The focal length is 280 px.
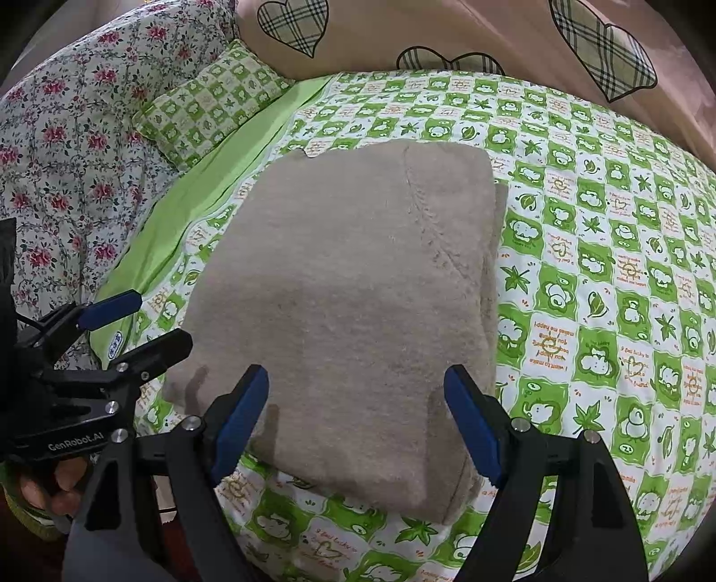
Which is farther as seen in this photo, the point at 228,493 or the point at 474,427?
the point at 228,493

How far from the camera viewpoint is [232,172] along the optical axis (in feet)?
1.329

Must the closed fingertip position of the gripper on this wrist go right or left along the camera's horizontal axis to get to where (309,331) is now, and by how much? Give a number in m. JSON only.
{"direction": "left", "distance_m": 0.028}

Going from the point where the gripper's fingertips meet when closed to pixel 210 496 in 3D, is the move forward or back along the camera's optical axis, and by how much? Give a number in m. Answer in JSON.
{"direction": "back", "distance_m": 0.084}

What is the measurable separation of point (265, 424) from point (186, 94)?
67.4cm

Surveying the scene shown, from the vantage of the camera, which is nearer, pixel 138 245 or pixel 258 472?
pixel 258 472

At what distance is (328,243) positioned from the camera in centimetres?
18.0

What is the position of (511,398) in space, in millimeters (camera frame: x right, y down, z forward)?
(102, 68, 151)

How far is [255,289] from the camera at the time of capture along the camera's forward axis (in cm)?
17.7

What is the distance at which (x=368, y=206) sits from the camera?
0.634 ft

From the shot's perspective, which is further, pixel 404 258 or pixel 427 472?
pixel 404 258

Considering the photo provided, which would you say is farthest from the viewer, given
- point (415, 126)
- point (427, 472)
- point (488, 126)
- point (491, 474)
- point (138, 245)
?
point (138, 245)

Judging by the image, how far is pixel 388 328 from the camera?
0.149m

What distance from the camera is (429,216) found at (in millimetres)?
178

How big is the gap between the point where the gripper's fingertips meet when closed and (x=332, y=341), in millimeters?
31

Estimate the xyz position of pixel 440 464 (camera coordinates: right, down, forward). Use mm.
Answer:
(42, 84, 113)

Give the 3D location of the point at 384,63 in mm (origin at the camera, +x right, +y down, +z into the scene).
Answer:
(56, -454, 398)

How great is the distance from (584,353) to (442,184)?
169mm

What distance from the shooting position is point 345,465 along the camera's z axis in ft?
0.421

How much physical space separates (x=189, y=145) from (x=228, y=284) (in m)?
0.515

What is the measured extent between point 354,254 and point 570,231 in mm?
213

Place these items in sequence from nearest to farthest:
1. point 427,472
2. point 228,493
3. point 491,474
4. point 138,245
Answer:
point 491,474
point 427,472
point 228,493
point 138,245

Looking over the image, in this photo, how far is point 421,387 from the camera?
13.4 centimetres

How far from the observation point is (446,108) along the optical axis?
0.315 metres

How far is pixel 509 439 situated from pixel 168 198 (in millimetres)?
629

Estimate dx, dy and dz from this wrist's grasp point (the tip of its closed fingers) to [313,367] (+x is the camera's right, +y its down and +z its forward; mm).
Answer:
(-25, 5, 24)

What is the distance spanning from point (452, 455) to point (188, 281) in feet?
1.030
